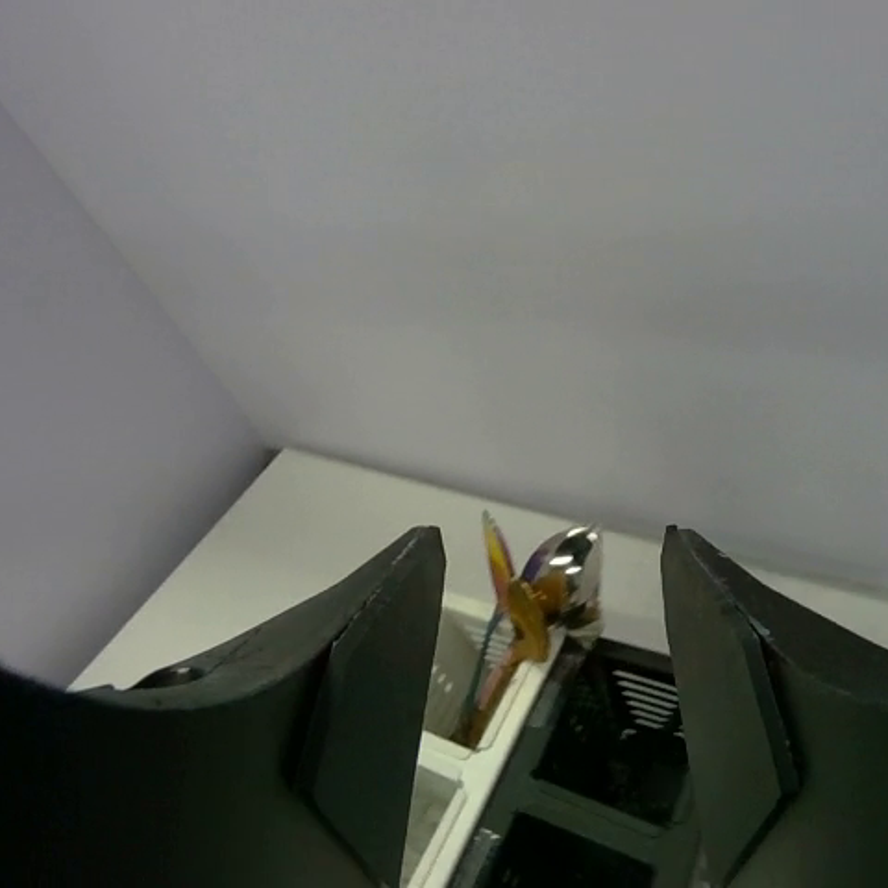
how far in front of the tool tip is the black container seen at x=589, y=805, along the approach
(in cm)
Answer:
1.6cm
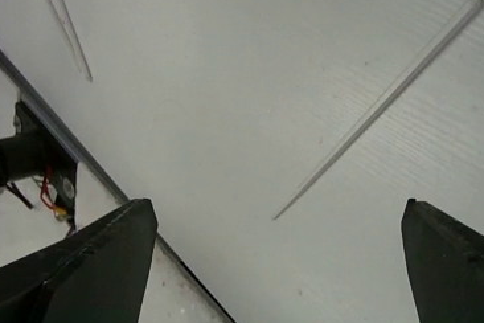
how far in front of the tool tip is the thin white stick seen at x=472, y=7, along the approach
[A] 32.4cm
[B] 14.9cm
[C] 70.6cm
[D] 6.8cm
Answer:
B
